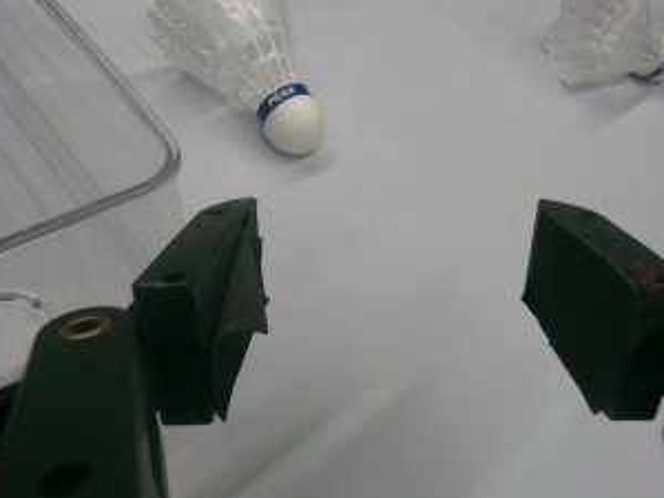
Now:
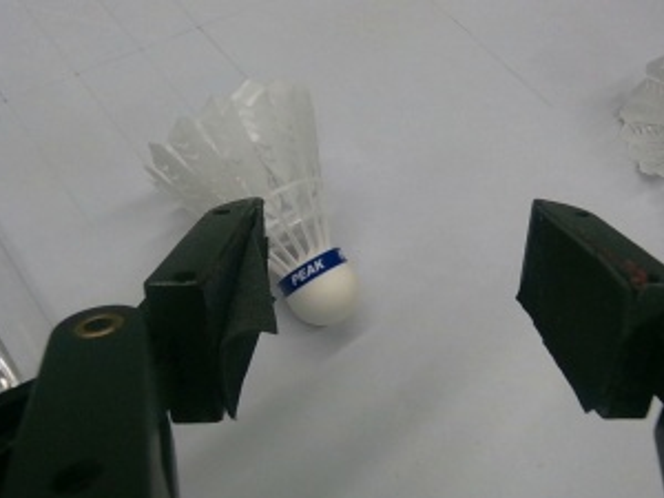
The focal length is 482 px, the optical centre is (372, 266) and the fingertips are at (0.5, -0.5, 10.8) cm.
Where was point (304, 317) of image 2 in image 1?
[277, 144]
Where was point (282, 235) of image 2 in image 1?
[257, 68]
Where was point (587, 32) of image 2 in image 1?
out of view
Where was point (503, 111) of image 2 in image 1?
[446, 41]
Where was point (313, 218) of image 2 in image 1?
[283, 57]
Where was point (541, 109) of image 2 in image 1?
[478, 41]
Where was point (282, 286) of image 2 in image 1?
[260, 111]
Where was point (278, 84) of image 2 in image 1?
out of view
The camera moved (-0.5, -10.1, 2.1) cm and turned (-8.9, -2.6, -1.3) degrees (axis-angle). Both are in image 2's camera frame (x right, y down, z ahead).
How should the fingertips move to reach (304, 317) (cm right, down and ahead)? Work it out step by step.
Match in image 1: (277, 144)
Lens distortion: small
Corrected for the turn = (277, 144) rotated by (8.9, 2.6, 1.3) degrees = (299, 60)
Shift in y = 60 − 317 = -257 px
Pixels from centre = 60 − 266 = -206 px
Depth = (focal length × move down − pixels from centre × move ahead) / shift = (482 × (-10.1) − (-206) × 2.1) / (-257) = (-4868.2 − (-432.6)) / (-257) = -4435.6 / (-257) = 17.3 cm
Right of the camera = (x − centre x) × depth / focal length = (304 − 372) × 17.3 / 482 = -2.4 cm
Down from the camera = (y − centre y) × depth / focal length = (317 − 266) × 17.3 / 482 = 1.8 cm
From the fingertips = (right, down, depth) − fingertips = (-2.4, 1.8, 17.3) − (0.5, -0.5, 10.8) = (-2.9, 2.3, 6.5) cm
Between the fingers? no
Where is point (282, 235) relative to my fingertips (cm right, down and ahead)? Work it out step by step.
Match in image 1: (257, 68)
Lens distortion: small
Corrected for the turn = (257, 68) rotated by (8.9, 2.6, 1.3) degrees = (277, -26)
Shift in y = -26 − 235 = -261 px
Pixels from centre = -26 − 266 = -292 px
Depth = (focal length × move down − pixels from centre × move ahead) / shift = (482 × (-10.1) − (-292) × 2.1) / (-261) = (-4868.2 − (-613.2)) / (-261) = -4255 / (-261) = 16.3 cm
Right of the camera = (x − centre x) × depth / focal length = (282 − 372) × 16.3 / 482 = -3.0 cm
Down from the camera = (y − centre y) × depth / focal length = (235 − 266) × 16.3 / 482 = -1.0 cm
From the fingertips = (right, down, depth) − fingertips = (-3.0, -1.0, 16.3) − (0.5, -0.5, 10.8) = (-3.5, -0.5, 5.5) cm
Between the fingers? no
